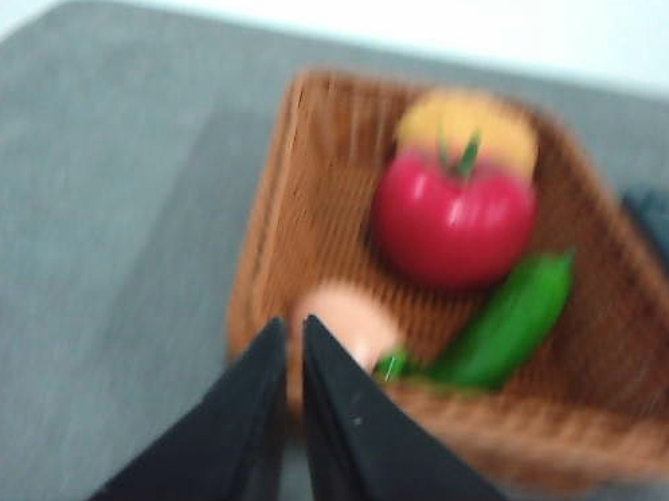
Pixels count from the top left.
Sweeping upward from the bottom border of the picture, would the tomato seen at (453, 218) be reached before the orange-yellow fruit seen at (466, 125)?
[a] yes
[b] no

[a]

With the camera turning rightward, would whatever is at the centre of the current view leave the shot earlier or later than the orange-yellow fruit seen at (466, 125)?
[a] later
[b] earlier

[b]

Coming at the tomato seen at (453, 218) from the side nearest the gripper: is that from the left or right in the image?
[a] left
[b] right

[a]

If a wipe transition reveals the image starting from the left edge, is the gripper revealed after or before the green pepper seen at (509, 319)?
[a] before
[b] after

[a]

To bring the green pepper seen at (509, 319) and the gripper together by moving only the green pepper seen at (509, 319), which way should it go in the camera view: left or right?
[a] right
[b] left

[b]

